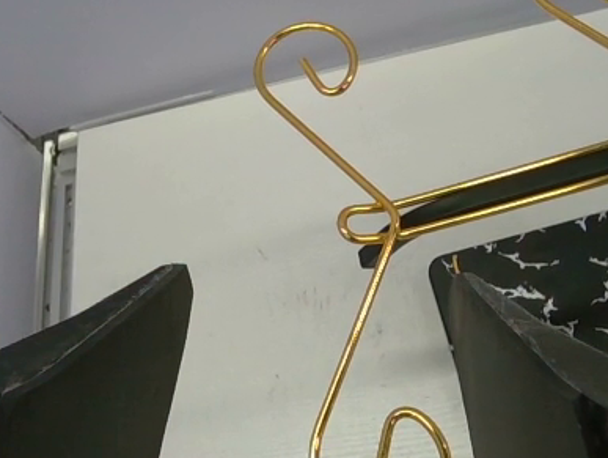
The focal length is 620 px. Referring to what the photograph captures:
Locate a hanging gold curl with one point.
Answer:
(385, 447)

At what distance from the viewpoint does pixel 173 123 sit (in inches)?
26.17

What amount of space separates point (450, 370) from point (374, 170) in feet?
0.65

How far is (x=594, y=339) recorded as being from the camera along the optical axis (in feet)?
1.52

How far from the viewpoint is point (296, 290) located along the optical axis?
0.56m

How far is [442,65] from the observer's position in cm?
61.9

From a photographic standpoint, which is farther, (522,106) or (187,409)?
(522,106)

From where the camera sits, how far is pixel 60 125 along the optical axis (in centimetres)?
69.5

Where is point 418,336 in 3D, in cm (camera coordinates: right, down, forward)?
(9.6, 8.9, 51.4)

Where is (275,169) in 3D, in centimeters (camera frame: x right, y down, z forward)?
(-2.7, -5.9, 61.2)

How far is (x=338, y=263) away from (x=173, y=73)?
268mm

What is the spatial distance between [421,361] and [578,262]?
0.497 ft

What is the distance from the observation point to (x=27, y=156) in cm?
70.2

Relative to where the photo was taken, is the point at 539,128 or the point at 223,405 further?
the point at 539,128

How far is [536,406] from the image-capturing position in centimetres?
8.3

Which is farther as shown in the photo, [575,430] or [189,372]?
[189,372]

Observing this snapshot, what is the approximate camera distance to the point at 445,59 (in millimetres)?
622

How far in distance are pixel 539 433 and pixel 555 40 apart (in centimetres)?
60.5
